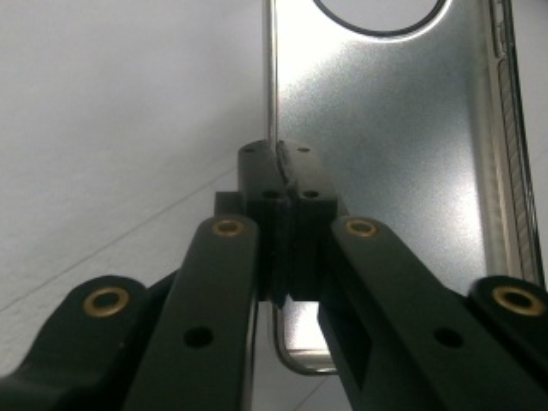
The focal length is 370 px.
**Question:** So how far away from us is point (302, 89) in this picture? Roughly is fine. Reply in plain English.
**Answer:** It's roughly 153 mm from the lens.

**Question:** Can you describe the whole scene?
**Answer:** A black robotic gripper with its jaws together reaches in from the bottom of the view. Beyond it, a shiny, silvery phone case lies on a pale surface crossed by thin lines.

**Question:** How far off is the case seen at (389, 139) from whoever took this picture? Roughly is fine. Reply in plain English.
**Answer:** Roughly 154 mm.

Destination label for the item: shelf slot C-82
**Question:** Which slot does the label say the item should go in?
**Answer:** The label says the item should go in slot C-82.

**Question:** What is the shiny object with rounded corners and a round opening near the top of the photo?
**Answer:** A phone case

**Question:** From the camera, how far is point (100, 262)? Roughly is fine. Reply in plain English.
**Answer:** I'd say 142 mm.

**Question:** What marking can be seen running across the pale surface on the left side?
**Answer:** A thin, dark diagonal line

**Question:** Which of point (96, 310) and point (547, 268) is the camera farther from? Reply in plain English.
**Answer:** That would be point (547, 268).

